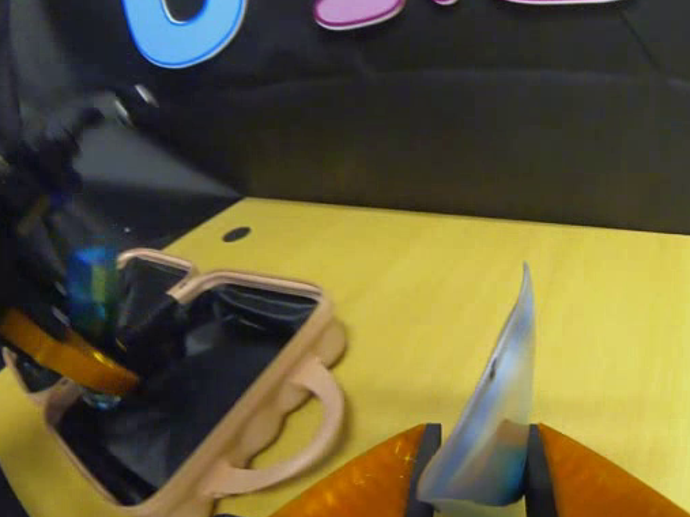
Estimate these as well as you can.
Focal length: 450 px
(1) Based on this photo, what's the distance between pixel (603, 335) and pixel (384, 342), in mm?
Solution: 212 millimeters
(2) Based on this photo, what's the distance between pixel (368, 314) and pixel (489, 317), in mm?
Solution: 135 millimeters
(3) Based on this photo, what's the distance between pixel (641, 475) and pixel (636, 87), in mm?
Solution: 398 millimeters
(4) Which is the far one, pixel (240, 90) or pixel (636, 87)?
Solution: pixel (240, 90)
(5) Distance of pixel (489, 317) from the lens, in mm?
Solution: 410 millimeters
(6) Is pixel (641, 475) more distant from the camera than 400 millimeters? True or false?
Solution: false
